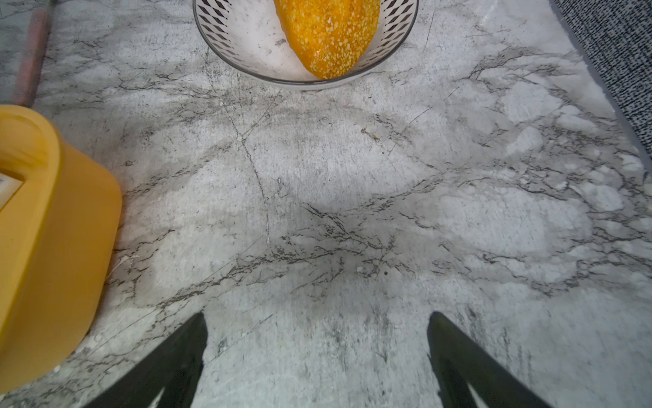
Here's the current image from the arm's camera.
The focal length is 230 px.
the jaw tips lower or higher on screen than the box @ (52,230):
lower
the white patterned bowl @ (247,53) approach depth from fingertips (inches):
8.0
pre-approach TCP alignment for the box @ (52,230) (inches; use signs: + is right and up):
(-5.7, +0.7)
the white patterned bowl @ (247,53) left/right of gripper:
left
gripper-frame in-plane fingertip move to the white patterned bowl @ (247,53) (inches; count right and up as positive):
(-2.9, +4.2)
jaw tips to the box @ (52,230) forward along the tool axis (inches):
1.6
